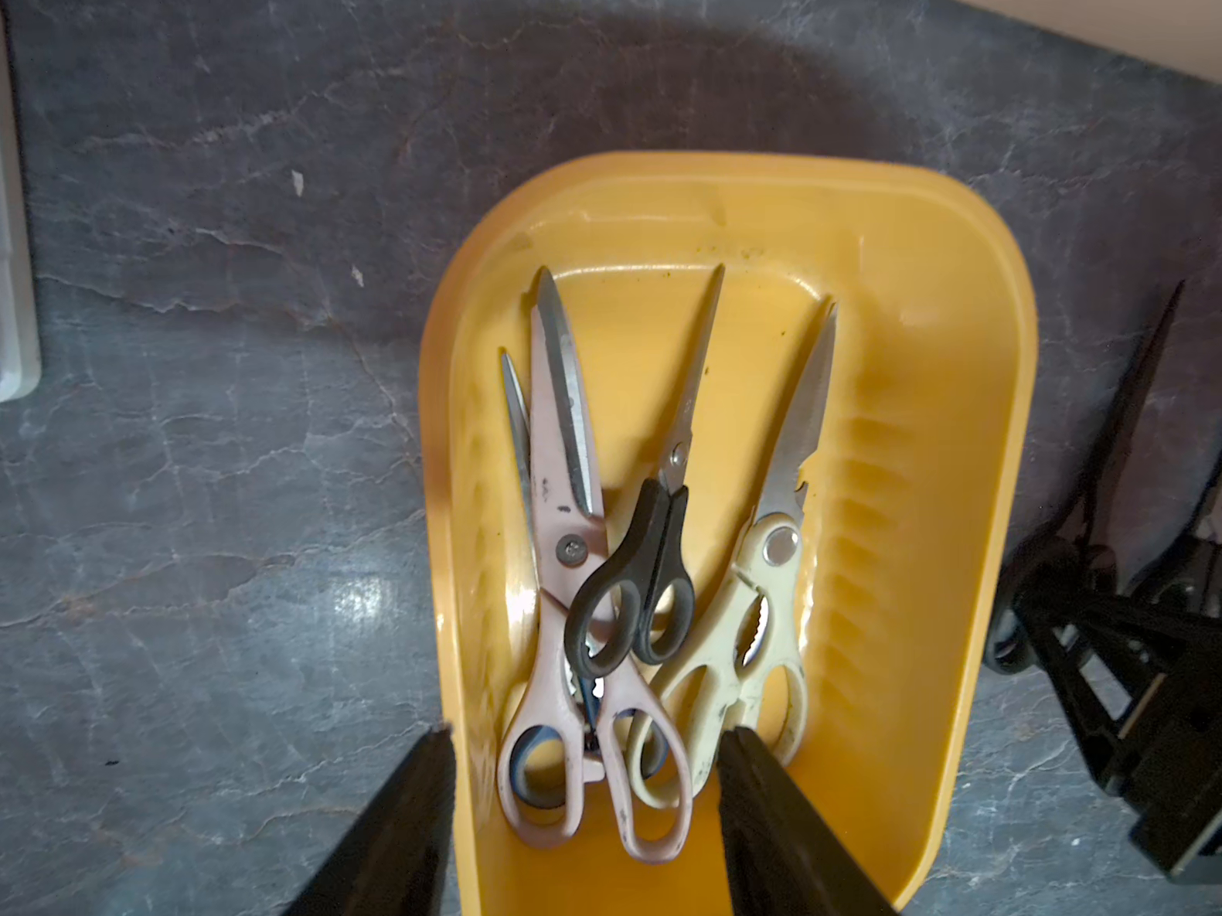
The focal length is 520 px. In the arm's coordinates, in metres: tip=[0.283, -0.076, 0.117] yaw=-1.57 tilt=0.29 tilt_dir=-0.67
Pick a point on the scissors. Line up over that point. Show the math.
Scissors: at (759, 577)
Spot straight below the gripper: (539, 546)
Offset right in the picture ≈ 0.086 m
Offset up in the picture ≈ -0.019 m
Picture right, in the arm's axes = (cos(yaw), sin(yaw)) = (cos(-1.57), sin(-1.57)) = (0.001, -1.000)
Picture up, in the arm's axes = (-sin(yaw), cos(yaw)) = (1.000, 0.001)
Move = offset right × picture right + offset up × picture up = 0.086 × (0.001, -1.000) + (-0.019) × (1.000, 0.001) = (-0.019, -0.086) m
Target = tip + move = (0.283, -0.076) + (-0.019, -0.086) = (0.264, -0.162) m
Distance to move = √((-0.019)² + (-0.086)²) = 0.088 m
Lined up before the move (within 0.02 m)? 0.088 ≥ 0.02, so no
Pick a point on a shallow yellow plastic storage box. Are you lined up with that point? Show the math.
Shallow yellow plastic storage box: at (878, 236)
Spot straight below the gripper: (539, 546)
Offset right in the picture ≈ 0.096 m
Offset up in the picture ≈ 0.094 m
Picture right, in the arm's axes = (cos(yaw), sin(yaw)) = (cos(-1.57), sin(-1.57)) = (0.001, -1.000)
Picture up, in the arm's axes = (-sin(yaw), cos(yaw)) = (1.000, 0.001)
Move = offset right × picture right + offset up × picture up = 0.096 × (0.001, -1.000) + 0.094 × (1.000, 0.001) = (0.094, -0.096) m
Target = tip + move = (0.283, -0.076) + (0.094, -0.096) = (0.377, -0.172) m
Distance to move = √(0.094² + (-0.096)²) = 0.134 m
Lined up (within 0.02 m)? 0.134 ≥ 0.02, so no
